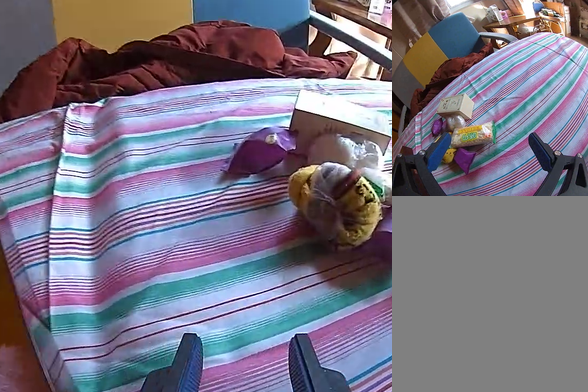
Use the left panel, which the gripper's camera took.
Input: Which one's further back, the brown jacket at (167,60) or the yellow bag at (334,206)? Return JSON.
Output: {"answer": "brown jacket"}
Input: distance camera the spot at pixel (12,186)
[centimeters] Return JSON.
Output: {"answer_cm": 29.8}
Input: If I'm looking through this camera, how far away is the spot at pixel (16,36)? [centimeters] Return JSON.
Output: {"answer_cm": 73.4}
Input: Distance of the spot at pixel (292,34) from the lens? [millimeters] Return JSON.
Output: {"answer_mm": 917}
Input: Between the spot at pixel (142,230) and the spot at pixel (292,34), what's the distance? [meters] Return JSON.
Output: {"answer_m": 0.927}
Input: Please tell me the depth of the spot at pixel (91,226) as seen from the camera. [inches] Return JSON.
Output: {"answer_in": 10.5}
